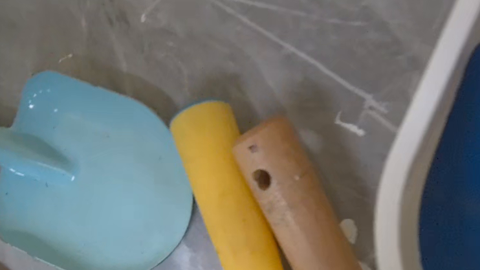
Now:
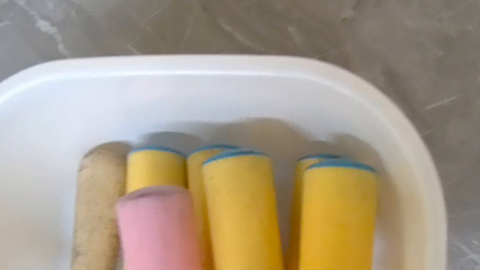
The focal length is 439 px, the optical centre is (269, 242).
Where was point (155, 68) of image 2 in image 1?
out of view
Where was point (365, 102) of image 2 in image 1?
out of view
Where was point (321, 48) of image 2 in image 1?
out of view
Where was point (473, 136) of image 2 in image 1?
out of view
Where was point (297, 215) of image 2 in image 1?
out of view
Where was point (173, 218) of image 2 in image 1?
out of view
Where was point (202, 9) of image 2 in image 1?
out of view
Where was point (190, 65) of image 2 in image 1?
out of view
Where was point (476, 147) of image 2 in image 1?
out of view
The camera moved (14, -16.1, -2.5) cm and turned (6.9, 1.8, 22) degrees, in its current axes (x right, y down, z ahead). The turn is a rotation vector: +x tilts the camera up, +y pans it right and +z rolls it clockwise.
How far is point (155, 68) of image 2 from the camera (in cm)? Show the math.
Match in image 1: out of view, so can't triangulate
Depth ≈ 13.5 cm
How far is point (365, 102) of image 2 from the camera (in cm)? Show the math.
Match in image 1: out of view, so can't triangulate
Depth ≈ 12.8 cm
